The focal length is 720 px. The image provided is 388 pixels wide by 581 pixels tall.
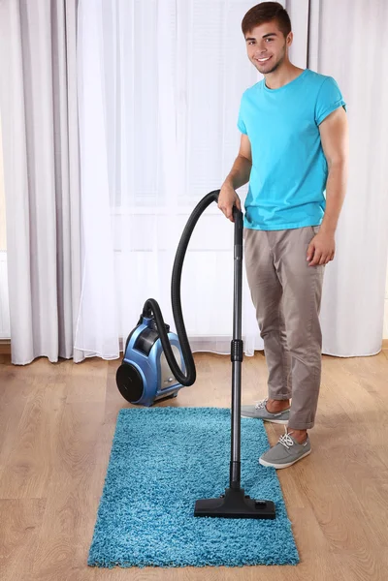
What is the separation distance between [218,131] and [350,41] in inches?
31.2

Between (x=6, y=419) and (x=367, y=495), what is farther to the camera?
(x=6, y=419)

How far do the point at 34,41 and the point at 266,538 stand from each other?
2577 mm

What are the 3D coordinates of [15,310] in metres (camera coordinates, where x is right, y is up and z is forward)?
(-0.92, -0.10, 3.68)

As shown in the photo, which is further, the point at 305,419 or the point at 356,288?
the point at 356,288

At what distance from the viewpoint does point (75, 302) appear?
3711mm

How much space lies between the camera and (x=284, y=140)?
7.82 feet

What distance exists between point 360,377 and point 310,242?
53.6 inches

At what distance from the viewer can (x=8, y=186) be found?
141 inches

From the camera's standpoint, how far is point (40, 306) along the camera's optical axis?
3.71 meters

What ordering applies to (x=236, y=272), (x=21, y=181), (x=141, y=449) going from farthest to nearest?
(x=21, y=181)
(x=141, y=449)
(x=236, y=272)

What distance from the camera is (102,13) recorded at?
3475mm

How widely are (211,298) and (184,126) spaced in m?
0.91

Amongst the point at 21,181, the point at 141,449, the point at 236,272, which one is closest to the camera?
the point at 236,272

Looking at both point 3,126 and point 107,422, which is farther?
point 3,126

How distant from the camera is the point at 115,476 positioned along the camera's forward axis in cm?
244

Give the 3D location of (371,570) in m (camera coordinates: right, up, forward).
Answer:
(0.48, -0.75, 1.91)

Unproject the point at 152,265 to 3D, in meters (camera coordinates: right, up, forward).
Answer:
(-0.22, 0.13, 3.73)

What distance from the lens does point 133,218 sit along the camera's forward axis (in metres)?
3.68

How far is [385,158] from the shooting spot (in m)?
3.73

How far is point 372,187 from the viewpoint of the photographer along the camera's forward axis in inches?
147

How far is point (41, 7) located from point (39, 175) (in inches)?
31.3

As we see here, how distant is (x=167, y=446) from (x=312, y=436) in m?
0.58
